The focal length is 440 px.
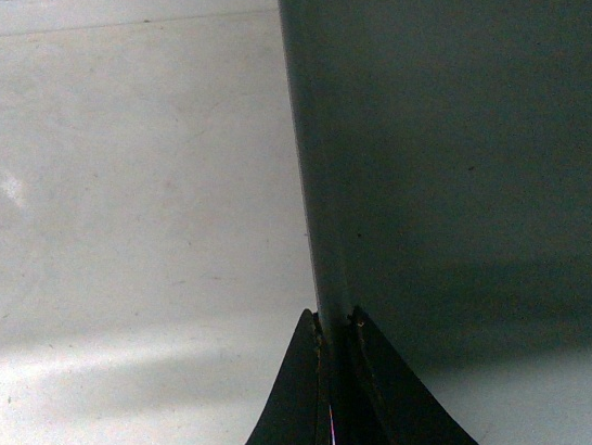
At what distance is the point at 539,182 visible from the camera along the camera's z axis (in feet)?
0.401

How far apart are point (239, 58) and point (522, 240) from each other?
216mm

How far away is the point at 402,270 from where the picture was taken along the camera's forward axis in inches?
4.30

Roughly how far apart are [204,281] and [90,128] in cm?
12.1

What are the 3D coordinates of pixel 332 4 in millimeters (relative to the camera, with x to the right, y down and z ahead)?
(12, -71, 143)

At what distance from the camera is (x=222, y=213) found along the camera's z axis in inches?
8.35

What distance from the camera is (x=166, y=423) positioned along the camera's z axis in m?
0.164

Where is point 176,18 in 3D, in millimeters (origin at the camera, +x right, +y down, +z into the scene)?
(-77, -132, 283)

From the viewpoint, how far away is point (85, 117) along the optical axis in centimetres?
25.0

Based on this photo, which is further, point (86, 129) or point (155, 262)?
point (86, 129)

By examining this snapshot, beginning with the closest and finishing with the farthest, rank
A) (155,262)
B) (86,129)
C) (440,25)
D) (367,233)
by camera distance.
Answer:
(367,233) < (440,25) < (155,262) < (86,129)

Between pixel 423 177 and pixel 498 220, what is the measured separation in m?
0.023

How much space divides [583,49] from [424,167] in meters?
0.072

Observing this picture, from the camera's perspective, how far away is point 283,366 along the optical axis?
0.077 m

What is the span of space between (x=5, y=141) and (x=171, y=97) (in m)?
0.094

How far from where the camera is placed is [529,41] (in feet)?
0.459

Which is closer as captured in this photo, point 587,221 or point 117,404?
point 587,221

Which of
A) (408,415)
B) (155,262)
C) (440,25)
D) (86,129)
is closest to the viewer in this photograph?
(408,415)

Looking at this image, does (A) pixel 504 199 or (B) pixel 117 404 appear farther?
(B) pixel 117 404

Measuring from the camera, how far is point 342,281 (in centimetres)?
10.8

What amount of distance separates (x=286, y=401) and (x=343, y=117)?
83 millimetres

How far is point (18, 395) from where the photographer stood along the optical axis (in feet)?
0.552

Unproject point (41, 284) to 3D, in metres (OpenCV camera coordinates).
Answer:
(-0.115, 0.028, 0.196)
